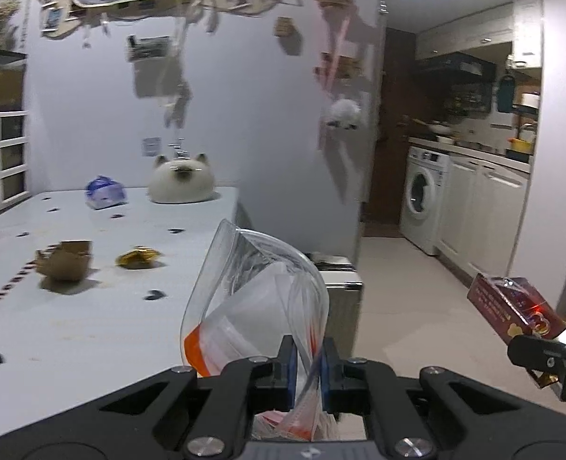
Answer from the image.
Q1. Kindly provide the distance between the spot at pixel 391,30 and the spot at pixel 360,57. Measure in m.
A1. 2.425m.

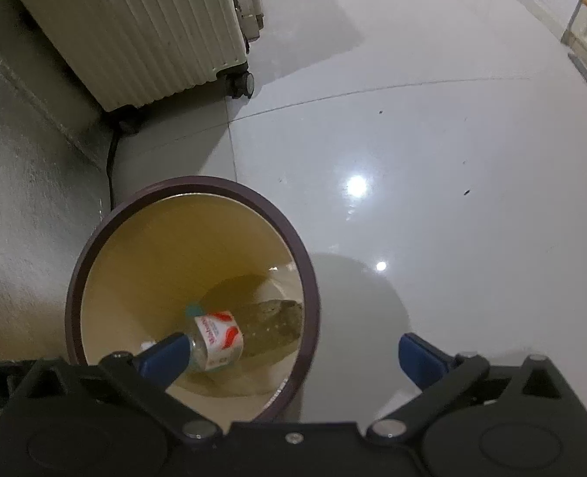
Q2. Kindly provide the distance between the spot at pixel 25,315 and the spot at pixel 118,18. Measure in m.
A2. 0.503m.

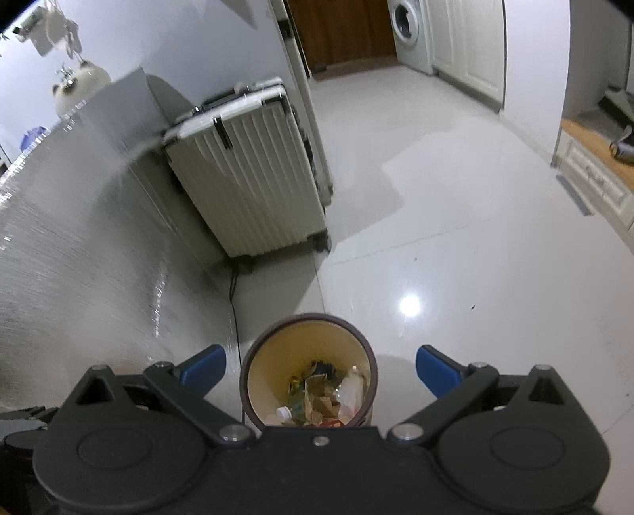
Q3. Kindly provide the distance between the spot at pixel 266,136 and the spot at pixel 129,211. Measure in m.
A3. 0.361m.

